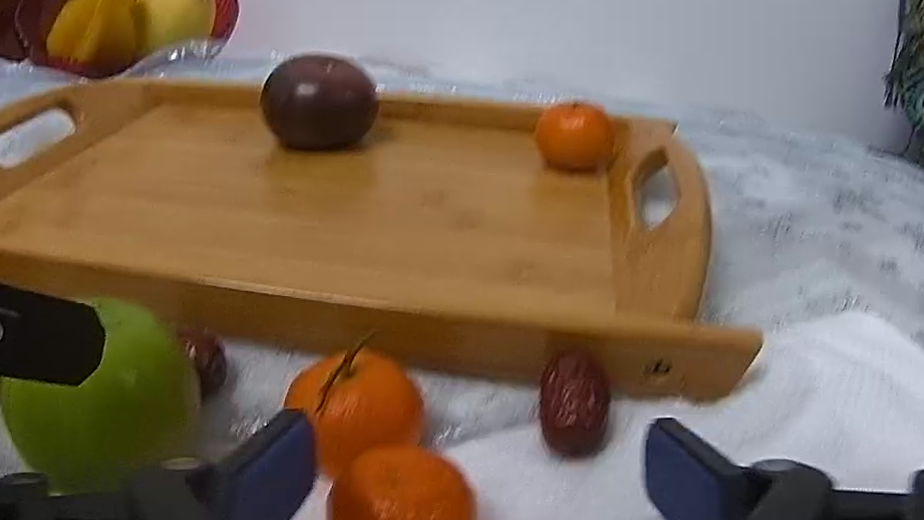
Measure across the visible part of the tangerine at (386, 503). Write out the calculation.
Actual size ~ 3.5 cm
Opposite edges: (327, 512), (473, 492)
Apparent size = sqrt((473 - 327)**2 + (512 - 492)**2) = 147 px
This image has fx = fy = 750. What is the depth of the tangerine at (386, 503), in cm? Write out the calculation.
Distance = focal length * actual size / apparent size = 750 * 3.5 / 147 = 17.9 cm
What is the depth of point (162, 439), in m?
0.175
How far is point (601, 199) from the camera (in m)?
0.364
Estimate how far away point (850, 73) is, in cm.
75.7
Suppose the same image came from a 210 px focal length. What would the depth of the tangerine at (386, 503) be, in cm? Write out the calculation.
Distance = focal length * actual size / apparent size = 210 * 3.5 / 147 = 5.0 cm
